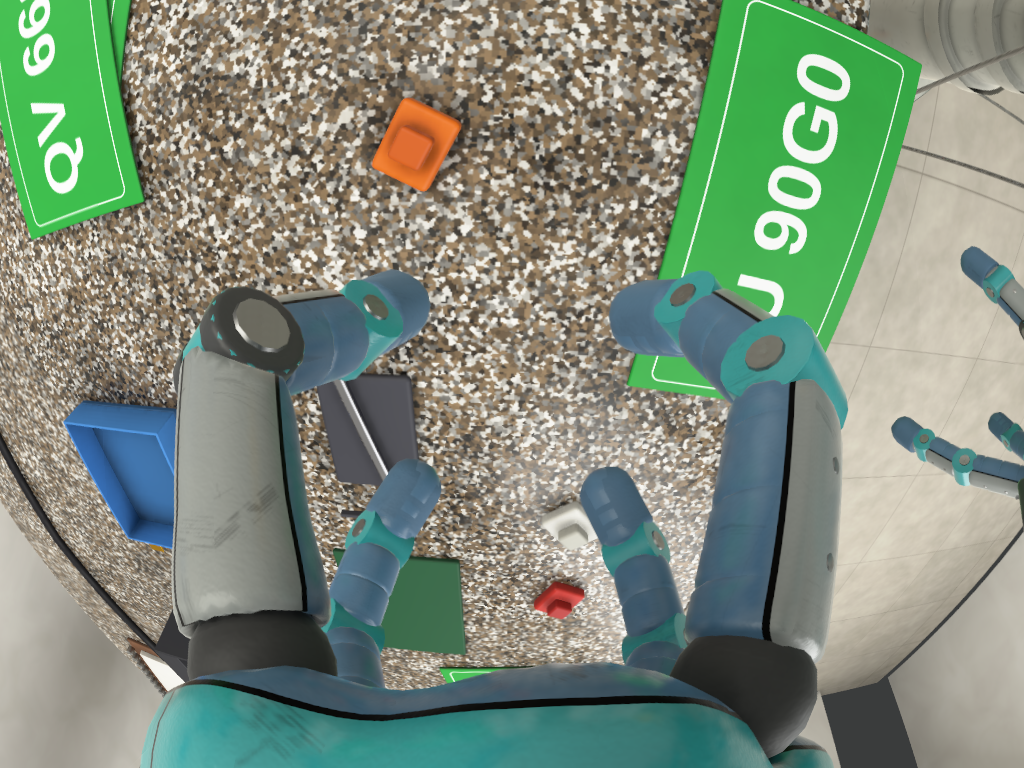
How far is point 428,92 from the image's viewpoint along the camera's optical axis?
0.282m

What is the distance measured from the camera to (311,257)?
34.5 cm

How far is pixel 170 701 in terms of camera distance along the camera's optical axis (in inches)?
1.35

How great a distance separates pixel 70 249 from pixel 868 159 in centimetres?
64.1

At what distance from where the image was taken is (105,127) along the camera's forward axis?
273mm

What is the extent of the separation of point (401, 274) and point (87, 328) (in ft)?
1.538

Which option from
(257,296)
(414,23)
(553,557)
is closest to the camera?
(257,296)

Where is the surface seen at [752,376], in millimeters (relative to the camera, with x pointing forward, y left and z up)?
(64, -32, 1)

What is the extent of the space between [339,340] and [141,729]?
3.509 m

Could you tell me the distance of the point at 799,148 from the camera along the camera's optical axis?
0.932 ft

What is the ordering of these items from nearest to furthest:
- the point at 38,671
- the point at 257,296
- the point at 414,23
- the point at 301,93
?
the point at 257,296 < the point at 414,23 < the point at 301,93 < the point at 38,671

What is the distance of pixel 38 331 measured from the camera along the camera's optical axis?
0.381m

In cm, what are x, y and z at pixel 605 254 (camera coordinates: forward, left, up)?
(33.9, -6.3, 8.7)

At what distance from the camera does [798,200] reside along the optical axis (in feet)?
0.998

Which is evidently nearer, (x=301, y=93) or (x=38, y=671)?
(x=301, y=93)

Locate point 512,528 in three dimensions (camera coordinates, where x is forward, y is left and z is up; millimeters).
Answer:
(494, 0, -140)

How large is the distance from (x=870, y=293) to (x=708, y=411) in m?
1.082

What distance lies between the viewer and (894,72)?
0.798 ft

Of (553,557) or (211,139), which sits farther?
(553,557)

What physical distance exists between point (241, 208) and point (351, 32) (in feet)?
0.477

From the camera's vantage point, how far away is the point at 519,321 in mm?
370

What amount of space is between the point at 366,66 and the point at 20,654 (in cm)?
265.3

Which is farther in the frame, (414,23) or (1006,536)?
(1006,536)
